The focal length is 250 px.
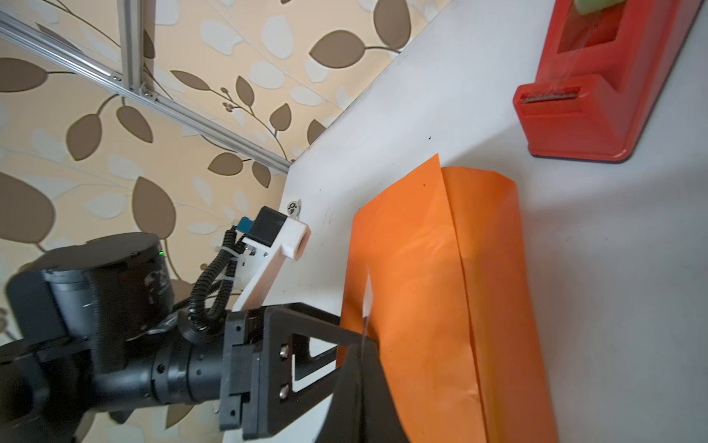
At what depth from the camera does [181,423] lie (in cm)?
55.3

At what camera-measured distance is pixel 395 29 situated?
46.2cm

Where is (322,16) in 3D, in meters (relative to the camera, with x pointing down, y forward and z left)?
(-0.344, 0.455, 0.075)

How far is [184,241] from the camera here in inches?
25.05

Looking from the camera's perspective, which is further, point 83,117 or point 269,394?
point 83,117

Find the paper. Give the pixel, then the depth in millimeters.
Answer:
(440, 288), 149 millimeters

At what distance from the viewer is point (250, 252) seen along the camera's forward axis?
0.725 feet

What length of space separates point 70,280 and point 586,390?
1.069ft

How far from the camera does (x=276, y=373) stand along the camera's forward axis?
161mm

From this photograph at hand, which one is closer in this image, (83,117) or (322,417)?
(322,417)

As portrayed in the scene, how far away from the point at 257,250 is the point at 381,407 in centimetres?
18.6

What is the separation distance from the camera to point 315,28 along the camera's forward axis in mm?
475

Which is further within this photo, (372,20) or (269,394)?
(372,20)

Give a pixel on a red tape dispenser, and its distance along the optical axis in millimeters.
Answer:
(606, 85), 135 millimeters

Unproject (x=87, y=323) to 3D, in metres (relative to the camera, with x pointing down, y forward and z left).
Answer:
(0.068, 0.168, 0.187)

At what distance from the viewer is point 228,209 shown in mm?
725

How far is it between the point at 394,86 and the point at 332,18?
0.171 metres

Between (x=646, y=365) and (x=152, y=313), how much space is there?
319 millimetres

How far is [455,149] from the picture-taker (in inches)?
11.09
